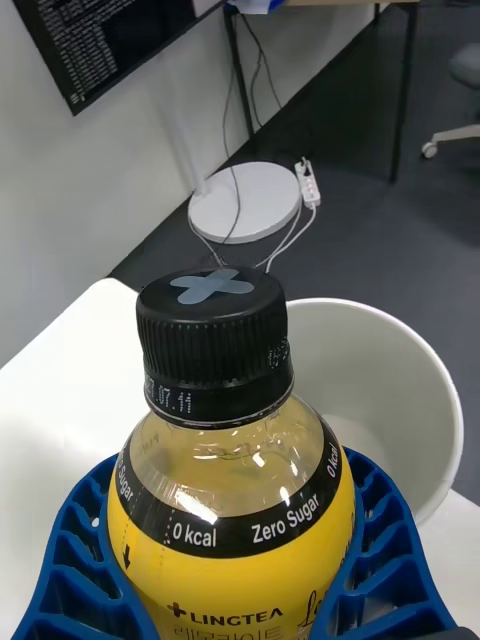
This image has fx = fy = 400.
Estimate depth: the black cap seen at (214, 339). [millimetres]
85 millimetres.
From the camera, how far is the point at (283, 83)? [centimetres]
226.8 centimetres.
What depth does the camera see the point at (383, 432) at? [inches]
17.2 inches.
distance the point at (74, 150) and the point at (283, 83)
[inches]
54.9 inches.
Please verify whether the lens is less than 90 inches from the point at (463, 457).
Yes.
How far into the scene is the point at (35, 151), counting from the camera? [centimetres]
138.4 centimetres.
